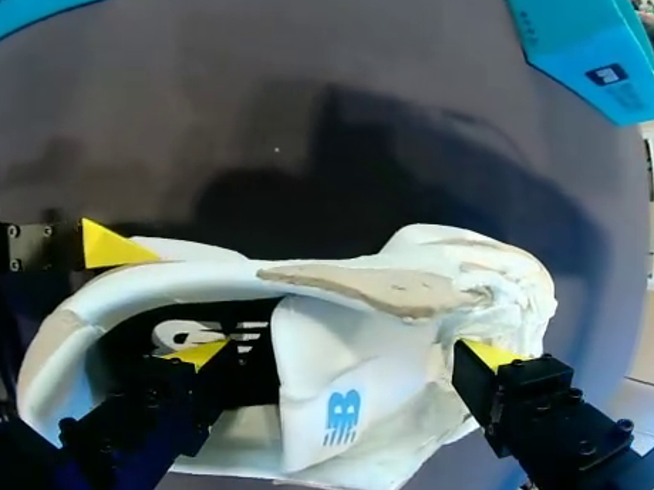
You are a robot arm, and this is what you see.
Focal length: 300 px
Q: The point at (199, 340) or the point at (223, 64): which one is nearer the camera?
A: It looks like the point at (199, 340) is nearer.
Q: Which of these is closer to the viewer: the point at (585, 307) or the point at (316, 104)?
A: The point at (316, 104) is nearer.
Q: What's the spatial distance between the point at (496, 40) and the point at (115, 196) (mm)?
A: Somewhere around 359mm.
